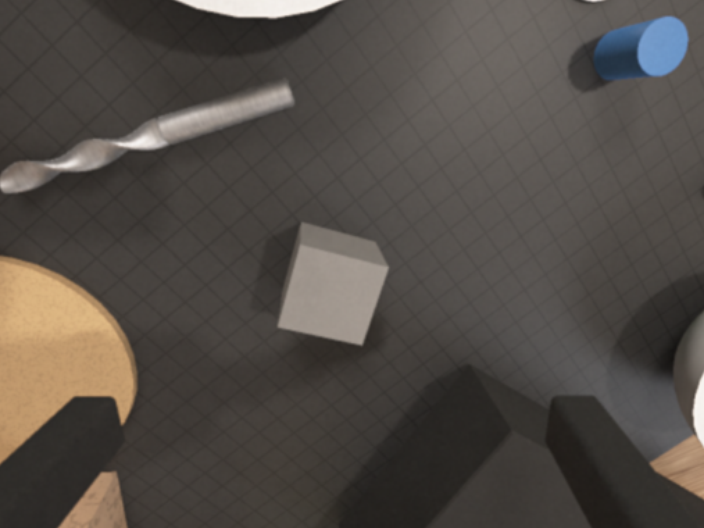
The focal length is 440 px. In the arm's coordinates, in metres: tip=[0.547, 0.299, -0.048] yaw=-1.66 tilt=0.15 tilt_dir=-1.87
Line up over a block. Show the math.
Block: pixel (332, 285)
Spot straight below the gripper: (325, 331)
Gap right in the image ≈ 0.004 m
Gap up in the image ≈ 0.015 m
Image right, in the arm's axes = (cos(yaw), sin(yaw)) = (cos(-1.66), sin(-1.66)) = (-0.089, -0.996)
Image up, in the arm's axes = (-sin(yaw), cos(yaw)) = (0.996, -0.089)
Move = gap right × image right + gap up × image up = 0.004 × (-0.089, -0.996) + 0.015 × (0.996, -0.089) = (0.015, -0.005) m
Target = tip + move = (0.547, 0.299) + (0.015, -0.005) = (0.562, 0.294) m
Length of the move = √(0.015² + (-0.005)²) = 0.016 m
Lined up before moving (within 0.02 m)? 0.016 < 0.02, so yes
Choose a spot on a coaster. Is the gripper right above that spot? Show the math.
Coaster: pixel (40, 353)
Spot straight below the gripper: (325, 331)
Gap right in the image ≈ -0.101 m
Gap up in the image ≈ -0.014 m
Image right, in the arm's axes = (cos(yaw), sin(yaw)) = (cos(-1.66), sin(-1.66)) = (-0.089, -0.996)
Image up, in the arm's axes = (-sin(yaw), cos(yaw)) = (0.996, -0.089)
Move = gap right × image right + gap up × image up = -0.101 × (-0.089, -0.996) + (-0.014) × (0.996, -0.089) = (-0.005, 0.102) m
Target = tip + move = (0.547, 0.299) + (-0.005, 0.102) = (0.542, 0.401) m
Length of the move = √((-0.005)² + 0.102²) = 0.102 m
Lined up (within 0.02 m)? 0.102 ≥ 0.02, so no
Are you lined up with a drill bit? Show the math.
Drill bit: pixel (154, 134)
Spot straight below the gripper: (325, 331)
Gap right in the image ≈ -0.049 m
Gap up in the image ≈ 0.061 m
Image right, in the arm's axes = (cos(yaw), sin(yaw)) = (cos(-1.66), sin(-1.66)) = (-0.089, -0.996)
Image up, in the arm's axes = (-sin(yaw), cos(yaw)) = (0.996, -0.089)
Move = gap right × image right + gap up × image up = -0.049 × (-0.089, -0.996) + 0.061 × (0.996, -0.089) = (0.065, 0.043) m
Target = tip + move = (0.547, 0.299) + (0.065, 0.043) = (0.612, 0.342) m
Length of the move = √(0.065² + 0.043²) = 0.078 m
Lined up (within 0.02 m)? 0.078 ≥ 0.02, so no
